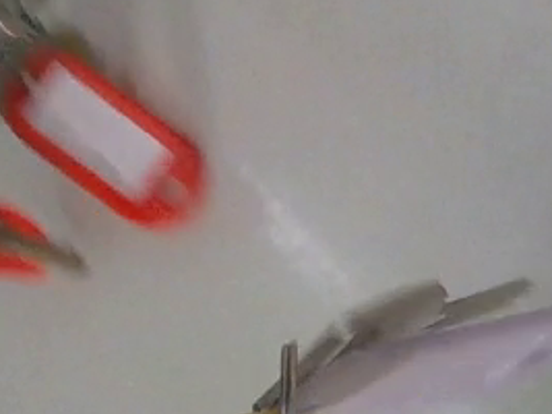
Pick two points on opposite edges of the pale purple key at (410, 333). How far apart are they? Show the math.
Real size ≈ 2.1 cm
Edge pixels: (404, 287), (421, 402)
Size in pixels = √((421 - 404)² + (402 - 287)²) = 116 px
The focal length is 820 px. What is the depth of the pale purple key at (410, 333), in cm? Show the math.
Depth = focal length · real size / size in pixels = 820 · 2.1 / 116 = 14.8 cm
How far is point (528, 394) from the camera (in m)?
0.142
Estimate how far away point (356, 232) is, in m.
0.157
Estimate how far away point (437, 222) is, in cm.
14.8
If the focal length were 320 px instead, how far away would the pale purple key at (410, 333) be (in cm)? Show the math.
Depth = focal length · real size / size in pixels = 320 · 2.1 / 116 = 5.8 cm
